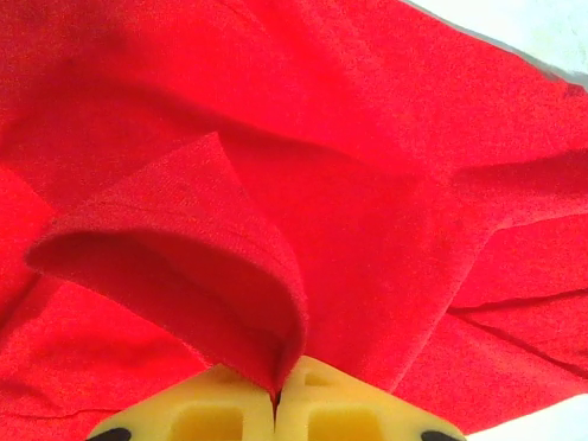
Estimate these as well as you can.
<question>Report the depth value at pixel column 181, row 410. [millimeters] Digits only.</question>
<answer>70</answer>
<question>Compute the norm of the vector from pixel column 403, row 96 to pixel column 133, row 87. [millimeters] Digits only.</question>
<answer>141</answer>
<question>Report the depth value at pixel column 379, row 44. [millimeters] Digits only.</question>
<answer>234</answer>
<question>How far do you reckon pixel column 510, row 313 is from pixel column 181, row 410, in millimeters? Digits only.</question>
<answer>318</answer>
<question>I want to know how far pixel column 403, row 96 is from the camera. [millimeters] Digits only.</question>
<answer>249</answer>
